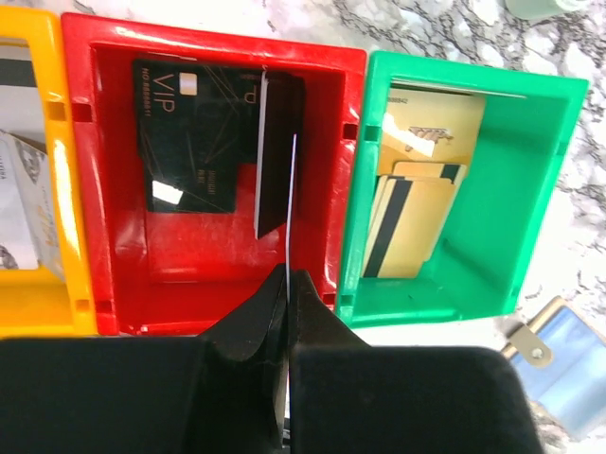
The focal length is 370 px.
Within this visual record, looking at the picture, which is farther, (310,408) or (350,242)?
(350,242)

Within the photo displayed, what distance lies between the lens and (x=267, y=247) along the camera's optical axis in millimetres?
265

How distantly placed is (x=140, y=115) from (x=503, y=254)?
0.757 ft

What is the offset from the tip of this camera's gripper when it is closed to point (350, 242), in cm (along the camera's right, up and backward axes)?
(2.9, 1.3, -4.0)

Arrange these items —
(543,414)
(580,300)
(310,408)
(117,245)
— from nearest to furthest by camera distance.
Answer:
(310,408), (117,245), (580,300), (543,414)

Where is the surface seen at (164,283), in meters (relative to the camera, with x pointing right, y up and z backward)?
(-0.097, -0.036, -0.254)

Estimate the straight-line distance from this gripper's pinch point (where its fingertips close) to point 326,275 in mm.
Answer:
50

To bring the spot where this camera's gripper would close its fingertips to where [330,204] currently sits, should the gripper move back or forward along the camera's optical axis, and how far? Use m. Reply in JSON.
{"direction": "forward", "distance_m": 0.033}

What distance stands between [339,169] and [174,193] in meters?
0.104

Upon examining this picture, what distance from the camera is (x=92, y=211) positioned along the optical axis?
15.9 centimetres

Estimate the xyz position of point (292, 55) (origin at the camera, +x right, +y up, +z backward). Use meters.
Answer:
(-0.006, 0.073, -0.153)

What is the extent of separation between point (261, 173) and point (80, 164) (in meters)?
0.081

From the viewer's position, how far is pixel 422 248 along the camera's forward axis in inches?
11.29

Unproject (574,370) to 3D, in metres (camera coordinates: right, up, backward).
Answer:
(0.284, -0.147, -0.388)

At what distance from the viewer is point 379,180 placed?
244 mm

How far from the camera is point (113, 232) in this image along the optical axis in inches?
6.71

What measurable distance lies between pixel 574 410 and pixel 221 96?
19.93 inches

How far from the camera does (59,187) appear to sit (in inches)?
5.96

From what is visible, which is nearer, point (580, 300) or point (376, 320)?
point (376, 320)

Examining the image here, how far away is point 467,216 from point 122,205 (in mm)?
223

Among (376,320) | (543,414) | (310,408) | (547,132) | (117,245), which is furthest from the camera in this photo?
(543,414)

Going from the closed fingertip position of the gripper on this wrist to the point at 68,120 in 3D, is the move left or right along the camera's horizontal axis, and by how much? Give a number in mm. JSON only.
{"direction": "left", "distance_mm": 86}

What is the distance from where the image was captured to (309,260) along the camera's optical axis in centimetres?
21.6

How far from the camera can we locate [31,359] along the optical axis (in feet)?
0.105

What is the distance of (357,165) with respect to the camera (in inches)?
6.95

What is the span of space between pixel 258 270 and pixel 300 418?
24.5 centimetres

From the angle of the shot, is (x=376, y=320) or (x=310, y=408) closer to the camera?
(x=310, y=408)
